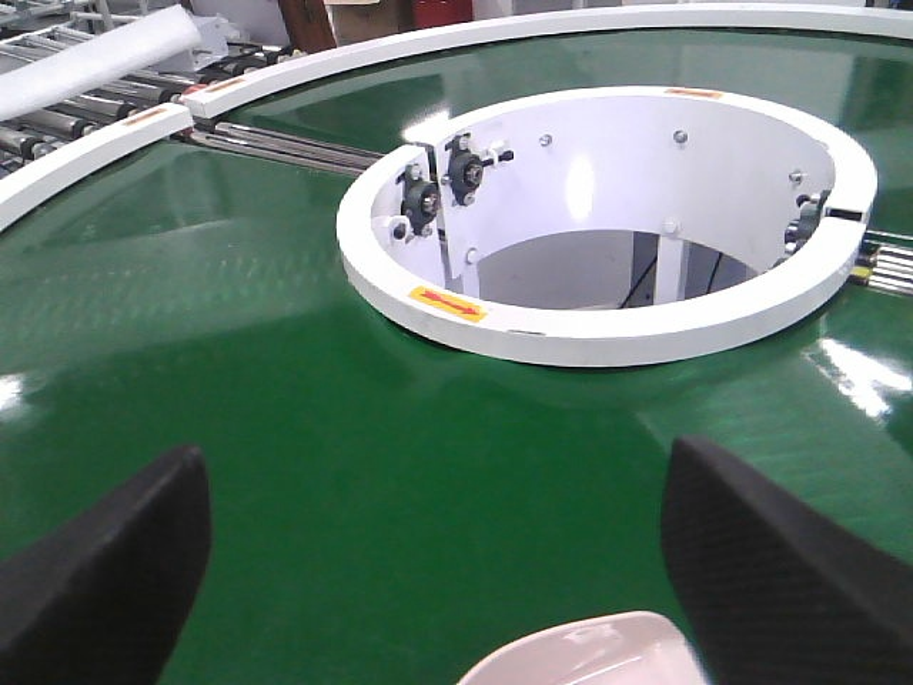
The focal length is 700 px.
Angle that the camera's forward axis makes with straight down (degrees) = 53
